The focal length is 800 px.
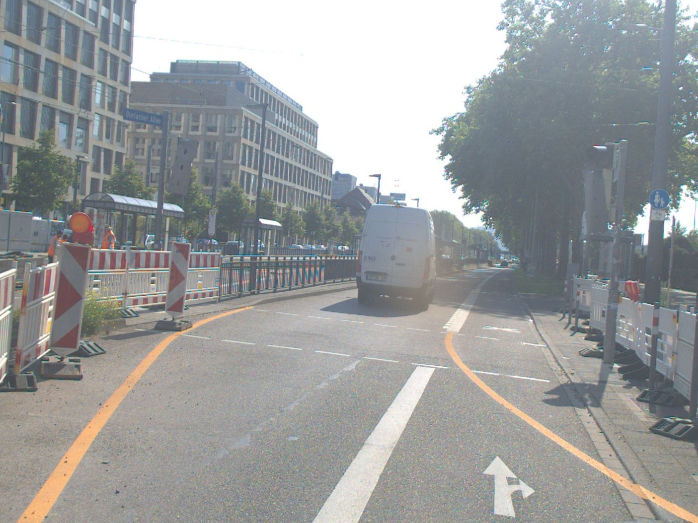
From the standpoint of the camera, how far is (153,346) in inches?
414

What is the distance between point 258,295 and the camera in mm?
19230

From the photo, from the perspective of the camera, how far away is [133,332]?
11573 millimetres

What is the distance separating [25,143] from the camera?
64189mm

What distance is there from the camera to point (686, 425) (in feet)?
24.7

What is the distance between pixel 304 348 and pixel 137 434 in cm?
527

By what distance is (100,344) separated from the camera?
9.72 metres

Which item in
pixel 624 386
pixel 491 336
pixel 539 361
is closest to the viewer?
pixel 624 386

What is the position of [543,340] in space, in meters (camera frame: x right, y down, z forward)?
(3.89, 1.51, 16.15)

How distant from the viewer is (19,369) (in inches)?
288

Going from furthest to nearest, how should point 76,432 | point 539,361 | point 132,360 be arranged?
point 539,361
point 132,360
point 76,432

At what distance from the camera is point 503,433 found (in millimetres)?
7105

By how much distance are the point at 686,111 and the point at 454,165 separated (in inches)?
478

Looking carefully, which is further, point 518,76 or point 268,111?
point 518,76

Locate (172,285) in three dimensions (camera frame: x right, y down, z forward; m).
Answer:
(-2.72, 0.36, 12.34)

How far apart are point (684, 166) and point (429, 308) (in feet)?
105

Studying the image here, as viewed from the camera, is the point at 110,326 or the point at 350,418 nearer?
the point at 350,418

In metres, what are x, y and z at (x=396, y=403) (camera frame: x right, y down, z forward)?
(0.47, 1.35, 8.02)

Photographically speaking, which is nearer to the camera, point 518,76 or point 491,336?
point 491,336

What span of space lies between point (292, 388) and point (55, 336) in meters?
2.47

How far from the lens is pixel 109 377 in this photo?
814 centimetres

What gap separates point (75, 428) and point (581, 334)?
552 inches

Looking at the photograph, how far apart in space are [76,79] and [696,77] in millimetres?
51380
